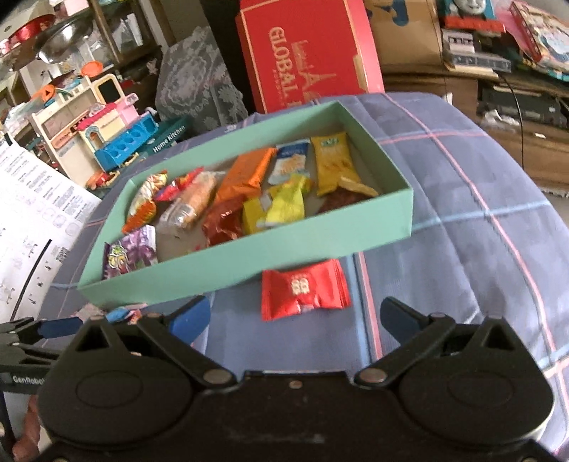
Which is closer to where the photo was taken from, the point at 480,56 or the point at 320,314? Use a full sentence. Of the point at 480,56 and the point at 320,314, nearest the camera position is the point at 320,314.
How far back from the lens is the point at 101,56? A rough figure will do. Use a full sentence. In this image, the depth of the point at 101,56 is roughly 31 in.
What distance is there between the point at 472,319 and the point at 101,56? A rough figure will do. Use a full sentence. The Euclidean distance from the point at 472,319 to the point at 101,56 measures 60 in.
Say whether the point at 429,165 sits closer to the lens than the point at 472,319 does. no
